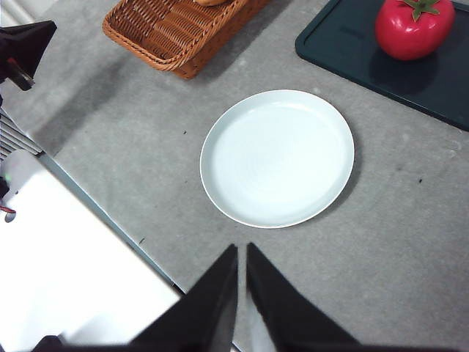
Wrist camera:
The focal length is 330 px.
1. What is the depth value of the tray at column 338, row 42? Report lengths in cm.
Maybe 46 centimetres.
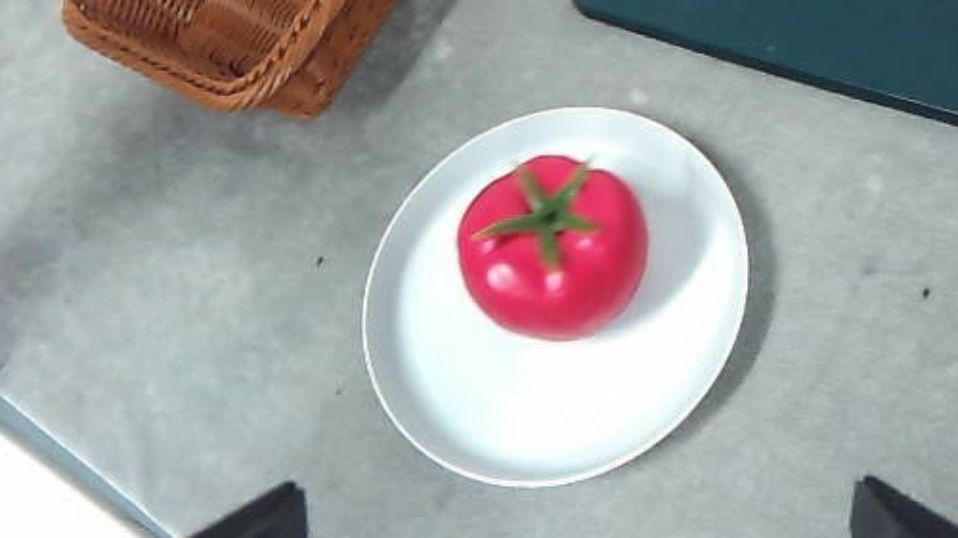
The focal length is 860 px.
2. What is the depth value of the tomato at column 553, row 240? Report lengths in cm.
Maybe 35 centimetres.
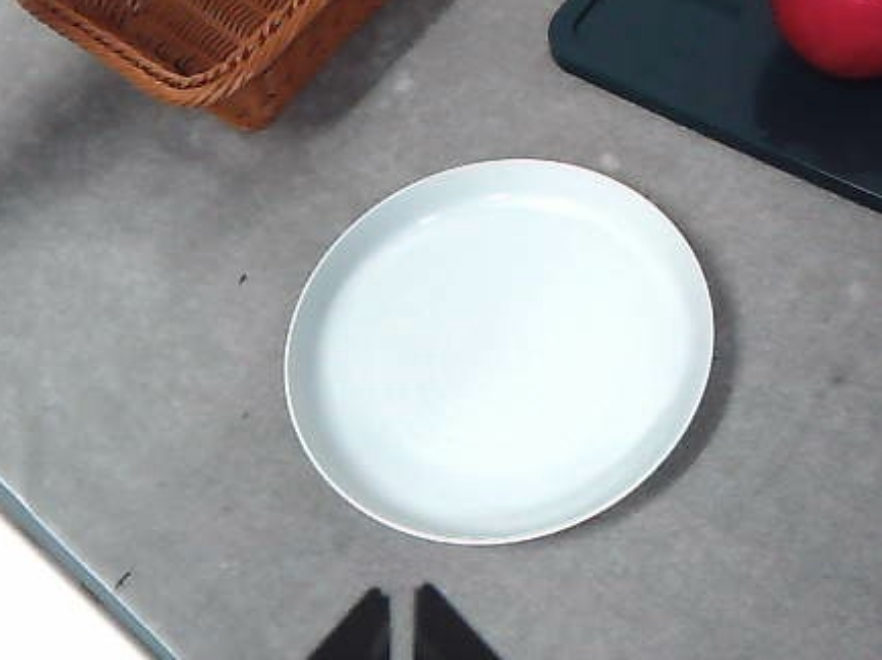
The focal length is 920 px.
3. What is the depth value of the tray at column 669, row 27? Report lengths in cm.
Maybe 46 centimetres.
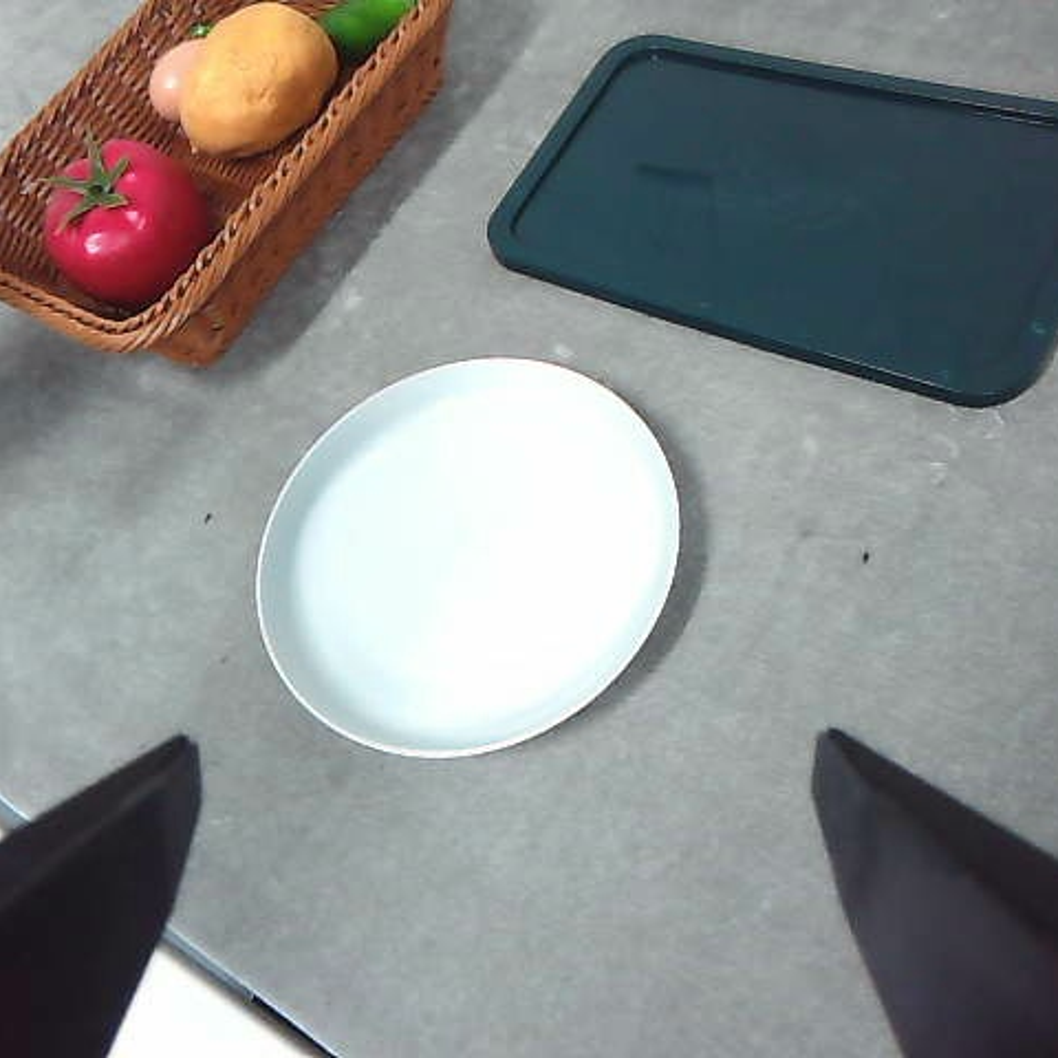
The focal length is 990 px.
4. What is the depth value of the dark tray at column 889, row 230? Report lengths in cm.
Maybe 45 centimetres.
